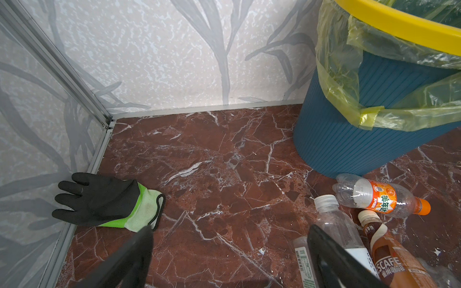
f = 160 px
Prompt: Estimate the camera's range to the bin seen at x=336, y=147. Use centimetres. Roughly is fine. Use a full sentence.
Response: By my estimate, the bin seen at x=336, y=147 is 31 centimetres from the camera.

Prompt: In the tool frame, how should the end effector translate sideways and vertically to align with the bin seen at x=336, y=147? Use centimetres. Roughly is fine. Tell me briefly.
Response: Shift 21 centimetres right and 6 centimetres down.

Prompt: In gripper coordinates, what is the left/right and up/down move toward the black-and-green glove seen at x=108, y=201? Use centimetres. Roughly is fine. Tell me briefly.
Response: The gripper should go 25 centimetres left and 17 centimetres down.

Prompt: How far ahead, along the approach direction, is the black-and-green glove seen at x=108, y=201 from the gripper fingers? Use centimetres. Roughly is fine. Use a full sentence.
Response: Counting only the direction the gripper points, the black-and-green glove seen at x=108, y=201 is ahead of the jaw tips by 20 centimetres.

